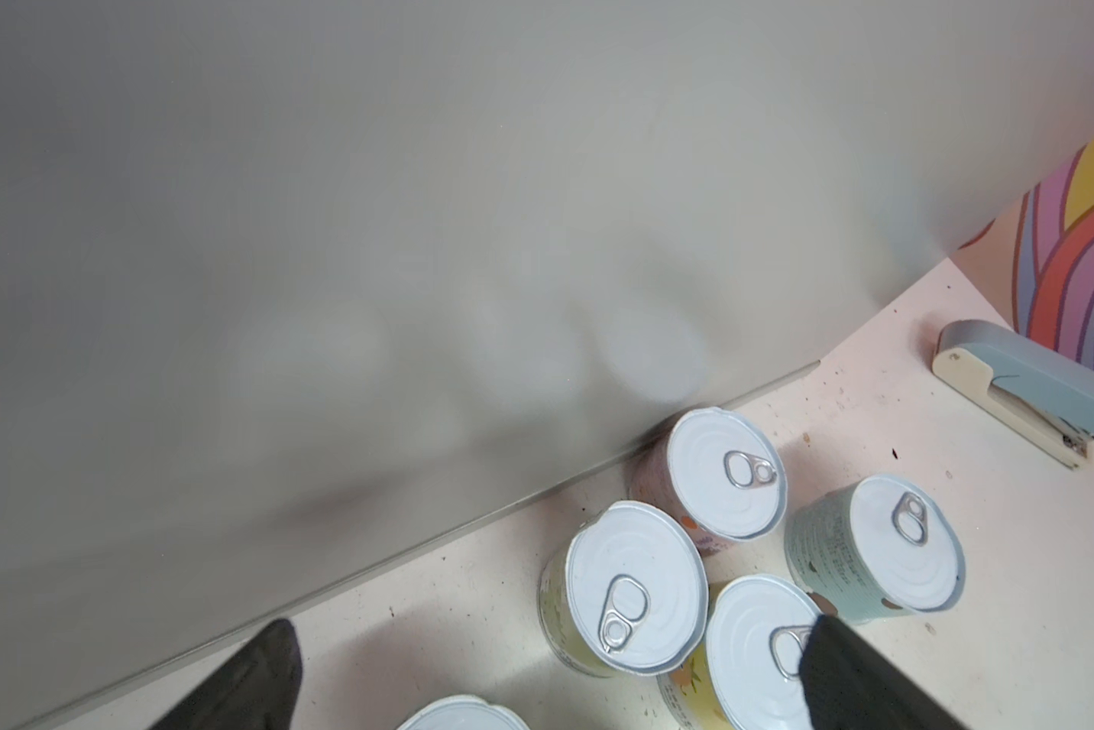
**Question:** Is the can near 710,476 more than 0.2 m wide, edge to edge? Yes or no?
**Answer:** no

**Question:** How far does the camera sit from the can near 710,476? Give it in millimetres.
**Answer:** approximately 291 mm

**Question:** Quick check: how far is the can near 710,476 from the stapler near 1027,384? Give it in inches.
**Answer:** approximately 13.2 in

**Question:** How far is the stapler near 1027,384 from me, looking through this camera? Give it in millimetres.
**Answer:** approximately 424 mm

